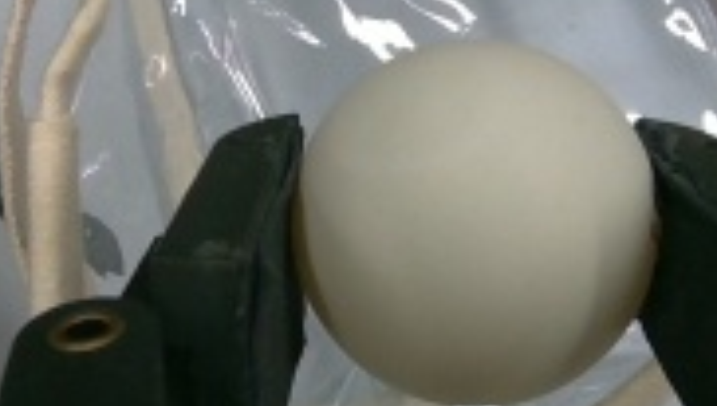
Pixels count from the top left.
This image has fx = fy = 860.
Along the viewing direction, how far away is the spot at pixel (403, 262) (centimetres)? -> Roughly 8.2 centimetres
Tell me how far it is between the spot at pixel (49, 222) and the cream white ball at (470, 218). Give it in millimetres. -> Roughly 49 millimetres
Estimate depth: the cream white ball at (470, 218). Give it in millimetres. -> Roughly 80 millimetres
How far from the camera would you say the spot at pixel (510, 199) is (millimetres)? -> Roughly 81 millimetres
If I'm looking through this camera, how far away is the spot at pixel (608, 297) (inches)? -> Roughly 3.3 inches
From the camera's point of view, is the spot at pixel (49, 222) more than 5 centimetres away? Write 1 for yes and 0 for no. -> 1
